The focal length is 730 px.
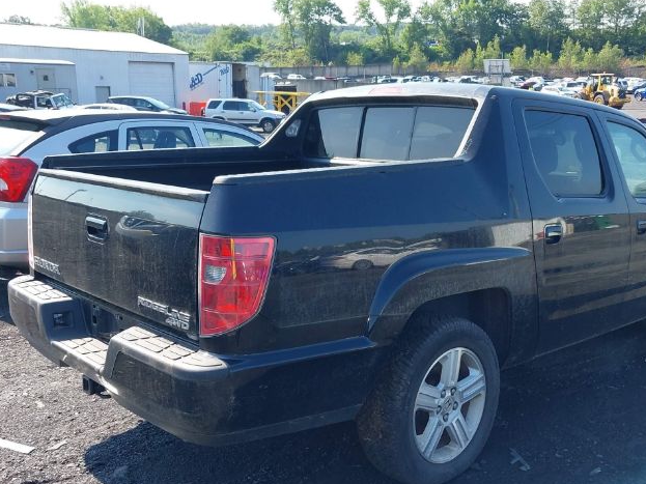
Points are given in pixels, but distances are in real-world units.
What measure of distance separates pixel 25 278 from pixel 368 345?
7.11ft

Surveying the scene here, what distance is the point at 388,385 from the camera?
3.34 metres

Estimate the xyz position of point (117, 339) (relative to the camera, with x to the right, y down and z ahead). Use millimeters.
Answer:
(-882, 420, 3184)

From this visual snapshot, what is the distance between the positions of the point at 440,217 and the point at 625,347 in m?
3.17

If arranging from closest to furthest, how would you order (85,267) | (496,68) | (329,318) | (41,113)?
(329,318) → (85,267) → (41,113) → (496,68)

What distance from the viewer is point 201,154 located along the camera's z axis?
16.3ft

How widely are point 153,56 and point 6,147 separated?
3856 cm

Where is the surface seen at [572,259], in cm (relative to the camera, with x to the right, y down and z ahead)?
(146, 10, 416)

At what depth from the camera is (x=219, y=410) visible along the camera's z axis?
2855 millimetres

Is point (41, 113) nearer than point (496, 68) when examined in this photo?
Yes

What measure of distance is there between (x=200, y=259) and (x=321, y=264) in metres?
0.49

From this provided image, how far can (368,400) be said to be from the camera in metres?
3.39

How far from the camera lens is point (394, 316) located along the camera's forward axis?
10.7 feet

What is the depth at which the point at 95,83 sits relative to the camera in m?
40.4

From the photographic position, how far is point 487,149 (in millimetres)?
3783

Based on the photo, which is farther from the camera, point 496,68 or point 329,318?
point 496,68

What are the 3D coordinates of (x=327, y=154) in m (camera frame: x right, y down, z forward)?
(0.03, -0.60, 5.04)

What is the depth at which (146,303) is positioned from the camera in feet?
10.6

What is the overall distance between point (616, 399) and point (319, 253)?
2.81 m

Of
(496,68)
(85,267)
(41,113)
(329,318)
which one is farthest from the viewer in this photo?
(496,68)

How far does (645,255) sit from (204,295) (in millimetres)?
3257

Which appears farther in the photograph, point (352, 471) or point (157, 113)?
point (157, 113)

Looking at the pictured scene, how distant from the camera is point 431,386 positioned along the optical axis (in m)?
3.58
